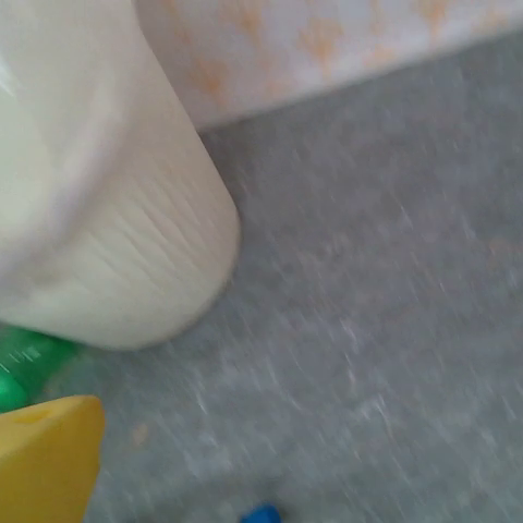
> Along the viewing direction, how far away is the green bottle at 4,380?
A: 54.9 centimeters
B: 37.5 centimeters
B: 37.5 centimeters
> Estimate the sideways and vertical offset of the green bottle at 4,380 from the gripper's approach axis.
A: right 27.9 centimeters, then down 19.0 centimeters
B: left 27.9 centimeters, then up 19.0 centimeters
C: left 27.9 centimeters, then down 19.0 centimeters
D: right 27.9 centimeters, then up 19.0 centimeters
C: left 27.9 centimeters, then down 19.0 centimeters
